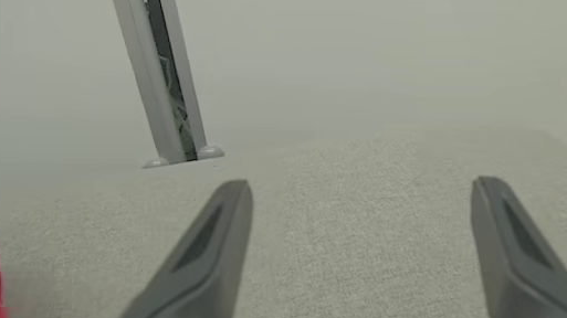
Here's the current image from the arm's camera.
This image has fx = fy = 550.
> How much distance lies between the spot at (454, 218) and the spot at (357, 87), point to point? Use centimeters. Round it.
46 cm.
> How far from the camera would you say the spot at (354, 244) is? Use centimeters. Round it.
35 cm.
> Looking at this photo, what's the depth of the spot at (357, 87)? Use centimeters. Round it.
80 cm.
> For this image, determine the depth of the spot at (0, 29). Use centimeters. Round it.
72 cm.
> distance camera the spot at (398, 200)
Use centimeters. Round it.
40 cm.
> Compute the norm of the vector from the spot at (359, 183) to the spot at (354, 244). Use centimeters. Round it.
8 cm.
